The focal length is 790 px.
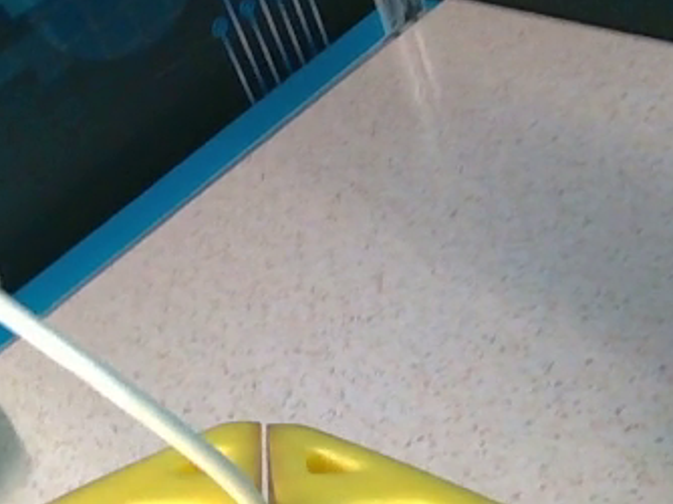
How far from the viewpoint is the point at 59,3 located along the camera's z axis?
24.88 inches

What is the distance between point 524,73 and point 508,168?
0.402 feet

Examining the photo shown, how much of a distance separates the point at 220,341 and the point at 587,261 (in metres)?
0.262

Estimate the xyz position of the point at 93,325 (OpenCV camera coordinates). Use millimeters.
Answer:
(-199, 60, 637)

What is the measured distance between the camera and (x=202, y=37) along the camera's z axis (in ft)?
2.426

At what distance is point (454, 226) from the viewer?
1.965 ft

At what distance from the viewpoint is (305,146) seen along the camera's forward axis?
2.370 feet

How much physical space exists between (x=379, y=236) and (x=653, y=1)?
0.303 m

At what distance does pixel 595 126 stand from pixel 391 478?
0.596 metres

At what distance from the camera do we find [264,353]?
1.855ft

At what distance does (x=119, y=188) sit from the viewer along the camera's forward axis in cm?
74.7

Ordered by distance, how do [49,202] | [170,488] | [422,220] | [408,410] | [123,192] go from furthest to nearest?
[123,192], [49,202], [422,220], [408,410], [170,488]

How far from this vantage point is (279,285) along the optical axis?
609mm

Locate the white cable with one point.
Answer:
(95, 380)

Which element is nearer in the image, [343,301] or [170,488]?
[170,488]

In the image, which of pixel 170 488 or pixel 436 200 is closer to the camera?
pixel 170 488

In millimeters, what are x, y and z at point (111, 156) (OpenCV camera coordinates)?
(-213, -90, 727)

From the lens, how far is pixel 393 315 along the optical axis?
0.558m
